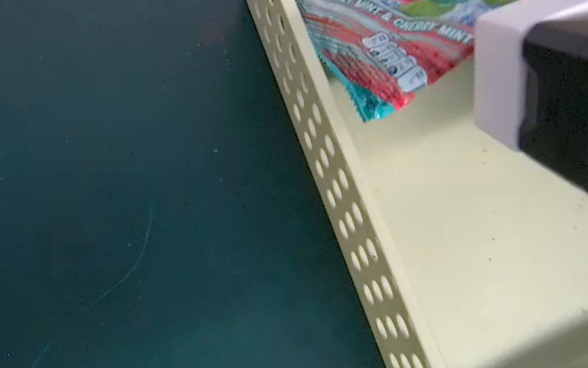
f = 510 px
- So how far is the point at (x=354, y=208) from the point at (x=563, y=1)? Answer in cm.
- 10.1 cm or so.
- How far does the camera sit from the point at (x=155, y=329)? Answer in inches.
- That's 9.5 in.
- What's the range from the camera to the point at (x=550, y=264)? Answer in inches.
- About 10.8 in.
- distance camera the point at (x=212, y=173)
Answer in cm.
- It's 26.5 cm away.
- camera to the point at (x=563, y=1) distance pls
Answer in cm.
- Approximately 15.1 cm.
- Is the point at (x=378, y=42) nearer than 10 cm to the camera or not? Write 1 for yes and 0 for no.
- 0
